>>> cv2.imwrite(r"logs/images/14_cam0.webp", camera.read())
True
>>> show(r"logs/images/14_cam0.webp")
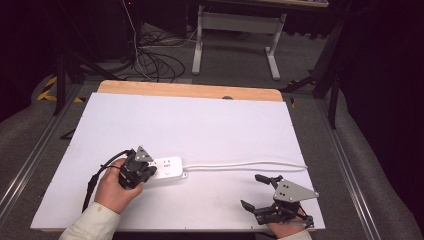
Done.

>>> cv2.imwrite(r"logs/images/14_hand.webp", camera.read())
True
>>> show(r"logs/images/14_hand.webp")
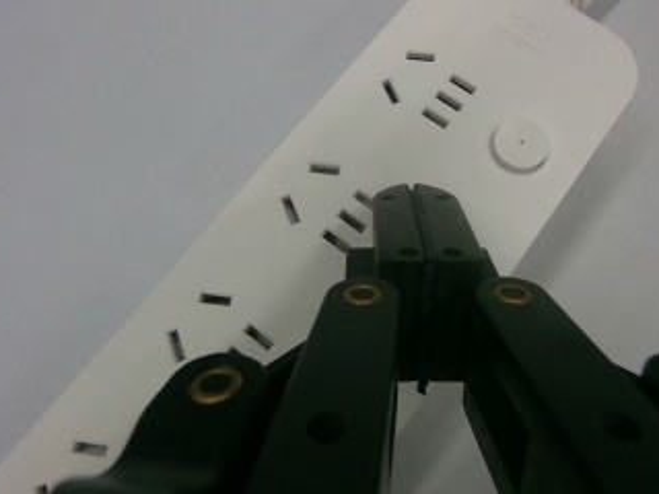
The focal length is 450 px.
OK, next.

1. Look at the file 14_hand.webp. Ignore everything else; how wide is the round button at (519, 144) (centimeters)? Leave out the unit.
1.4
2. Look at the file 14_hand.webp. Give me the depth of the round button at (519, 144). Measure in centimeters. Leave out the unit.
11.4
